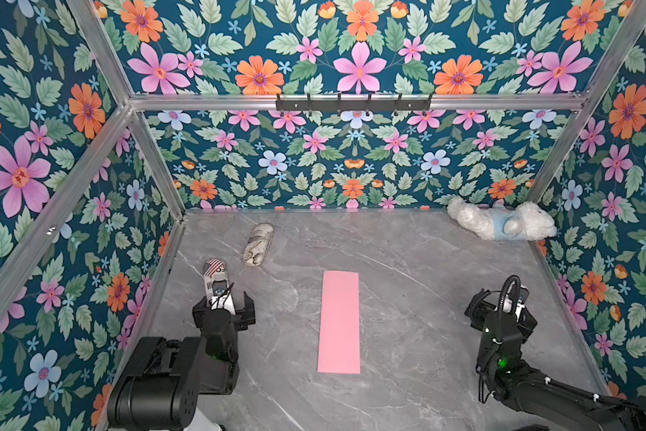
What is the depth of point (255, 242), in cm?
109.3
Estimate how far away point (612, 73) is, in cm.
87.7
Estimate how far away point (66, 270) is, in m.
0.765
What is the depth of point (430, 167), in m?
1.137
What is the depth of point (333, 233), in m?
1.166
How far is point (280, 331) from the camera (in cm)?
95.6
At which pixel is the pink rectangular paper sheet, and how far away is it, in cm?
(339, 348), 92.1 cm
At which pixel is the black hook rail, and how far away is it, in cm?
(339, 105), 94.8 cm
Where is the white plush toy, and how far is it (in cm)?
(525, 220), 107.3 cm
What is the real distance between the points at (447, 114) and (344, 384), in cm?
76.0
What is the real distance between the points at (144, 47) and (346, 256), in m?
0.743
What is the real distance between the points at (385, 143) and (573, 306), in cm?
71.1
